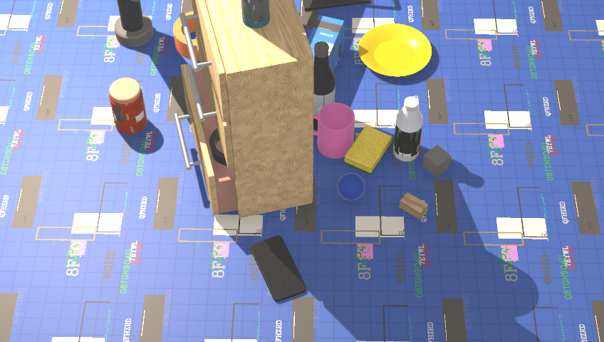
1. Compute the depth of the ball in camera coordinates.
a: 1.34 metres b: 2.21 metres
b
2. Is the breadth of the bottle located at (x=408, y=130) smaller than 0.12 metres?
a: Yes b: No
a
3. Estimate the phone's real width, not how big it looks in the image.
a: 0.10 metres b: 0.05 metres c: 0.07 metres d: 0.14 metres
c
